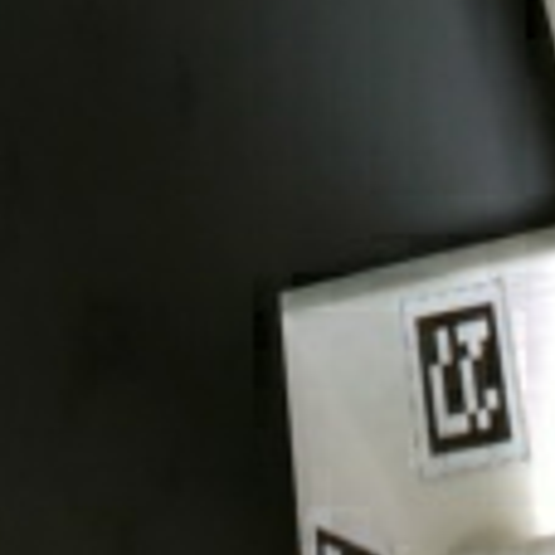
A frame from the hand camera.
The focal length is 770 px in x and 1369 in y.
i need the depth for the spot at pixel (299, 499)
Reply in plain English.
Roughly 0.20 m.
How far is it from the spot at pixel (75, 299) over to the spot at pixel (338, 167)? Reply in plain English.
About 0.07 m apart.
how far apart the spot at pixel (499, 372) and the spot at pixel (299, 499)
Reply in plain English.
roughly 0.05 m
distance from camera to the spot at pixel (499, 372)? Reply in plain English.
That's 0.19 m.
What depth would a depth sensor at the camera report for the spot at pixel (192, 314)? Reply in plain English.
Maybe 0.20 m.
Quick sanity check: the spot at pixel (518, 158) more than 0.25 m out from the camera? Answer yes or no.
no
how far away is the spot at pixel (75, 299) from the camera in this shot
Reply in plain English.
0.20 m or so.
